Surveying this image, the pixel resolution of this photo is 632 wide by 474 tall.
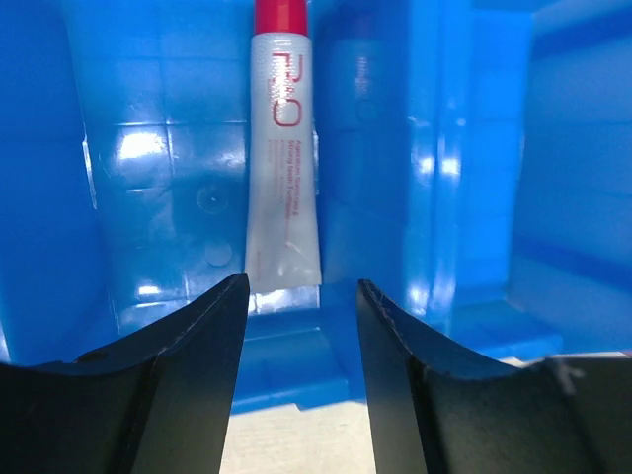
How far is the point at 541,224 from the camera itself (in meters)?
0.262

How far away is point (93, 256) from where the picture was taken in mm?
201

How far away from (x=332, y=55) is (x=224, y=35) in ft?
0.199

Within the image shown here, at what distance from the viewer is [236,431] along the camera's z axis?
0.271m

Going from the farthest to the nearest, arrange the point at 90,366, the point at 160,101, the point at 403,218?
the point at 160,101
the point at 403,218
the point at 90,366

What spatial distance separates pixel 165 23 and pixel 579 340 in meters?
0.305

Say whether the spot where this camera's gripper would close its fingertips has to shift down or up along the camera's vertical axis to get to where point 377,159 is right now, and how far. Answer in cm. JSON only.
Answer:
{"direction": "up", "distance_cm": 5.2}

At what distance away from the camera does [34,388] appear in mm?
43

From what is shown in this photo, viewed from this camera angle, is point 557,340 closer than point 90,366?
No

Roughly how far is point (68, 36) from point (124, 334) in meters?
0.162

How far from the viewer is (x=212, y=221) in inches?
9.03

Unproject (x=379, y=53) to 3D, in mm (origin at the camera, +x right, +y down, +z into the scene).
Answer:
(26, -73, 151)

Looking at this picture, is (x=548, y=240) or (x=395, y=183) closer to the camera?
(x=395, y=183)

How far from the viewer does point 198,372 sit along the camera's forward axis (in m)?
0.092

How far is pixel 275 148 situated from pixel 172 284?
0.102 meters

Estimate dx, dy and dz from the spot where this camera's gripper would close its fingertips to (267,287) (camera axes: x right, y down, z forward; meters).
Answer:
(-0.023, 0.011, 0.086)

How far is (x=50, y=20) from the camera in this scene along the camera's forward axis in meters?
0.173

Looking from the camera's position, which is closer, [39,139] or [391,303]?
[391,303]

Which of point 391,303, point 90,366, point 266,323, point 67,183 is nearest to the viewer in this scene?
point 90,366

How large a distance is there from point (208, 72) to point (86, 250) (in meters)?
0.113

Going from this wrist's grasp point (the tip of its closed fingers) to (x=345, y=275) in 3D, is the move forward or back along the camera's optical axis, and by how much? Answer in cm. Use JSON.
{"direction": "forward", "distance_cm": 6.1}

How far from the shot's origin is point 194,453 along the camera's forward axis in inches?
3.51

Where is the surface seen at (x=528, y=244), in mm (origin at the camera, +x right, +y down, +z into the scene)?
(153, 2, 274)

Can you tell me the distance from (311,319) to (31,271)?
0.533 feet

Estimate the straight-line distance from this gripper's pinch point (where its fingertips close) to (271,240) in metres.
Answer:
0.080

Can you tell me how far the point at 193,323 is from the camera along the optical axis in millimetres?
96

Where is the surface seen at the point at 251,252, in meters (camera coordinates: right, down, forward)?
(-0.036, 0.006, 0.226)
